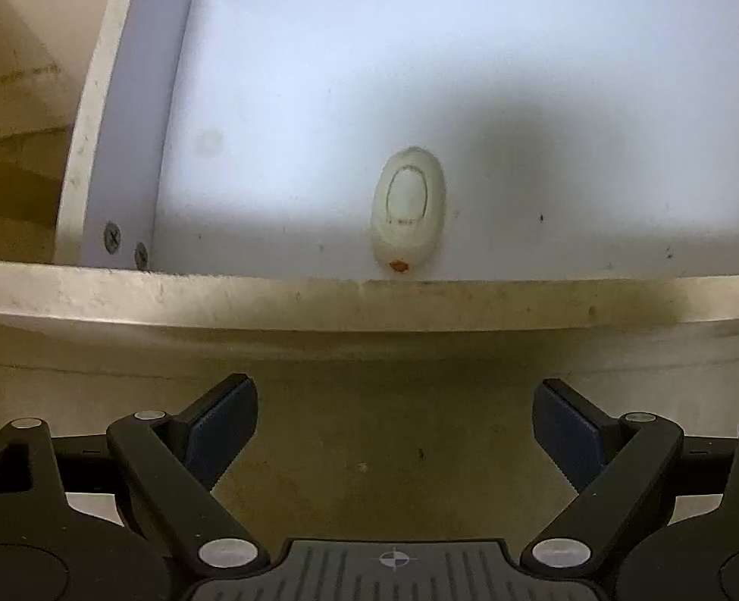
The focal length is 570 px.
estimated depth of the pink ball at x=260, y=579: not in the image
can see the open white drawer: 1
depth at pixel x=527, y=599: 5.4cm
